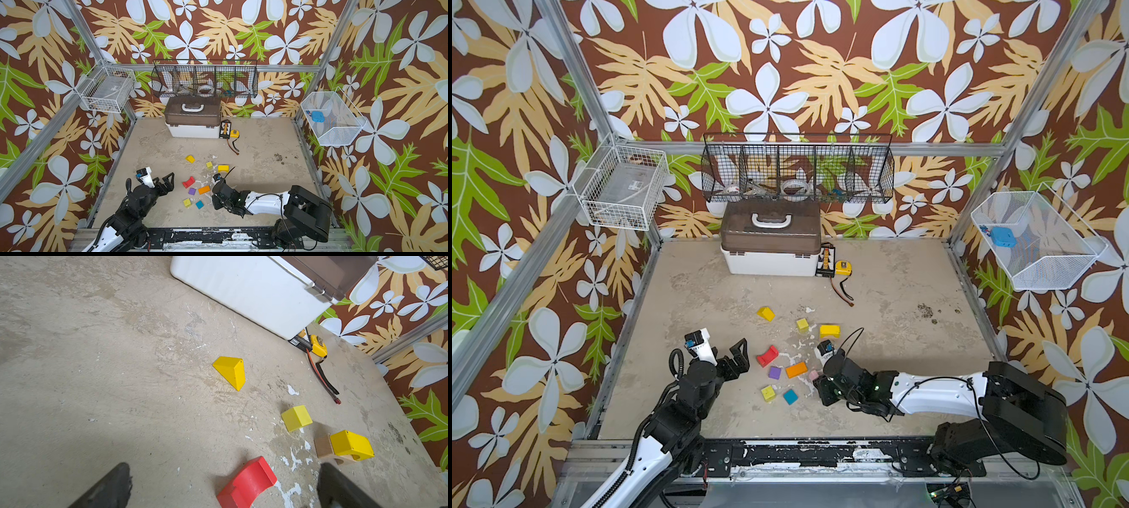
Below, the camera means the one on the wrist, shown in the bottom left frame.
**How deep is the plain wood arch at x=322, y=446 relative to the fingertips, in the gripper's pointing direction (millimeters)? Digits only.**
164

**How far must the jaws travel forward to reach the level of the yellow block at x=351, y=444 (millimeters)? Digits only.**
139

**Do we move right or left to line up with the yellow block at x=351, y=444?**
right

**left or right for the plain wood arch at x=322, y=446**
right

